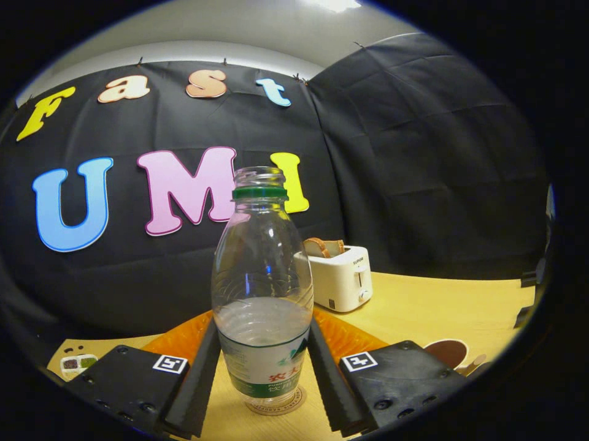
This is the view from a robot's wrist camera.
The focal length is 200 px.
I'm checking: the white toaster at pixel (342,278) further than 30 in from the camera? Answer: no
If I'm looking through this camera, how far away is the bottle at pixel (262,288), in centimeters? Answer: ~9.0 cm
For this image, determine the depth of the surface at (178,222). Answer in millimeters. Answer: ~514 mm
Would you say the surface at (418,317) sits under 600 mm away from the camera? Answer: yes
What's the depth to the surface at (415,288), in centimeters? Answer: ~47.0 cm
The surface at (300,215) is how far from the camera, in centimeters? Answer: ~83.3 cm
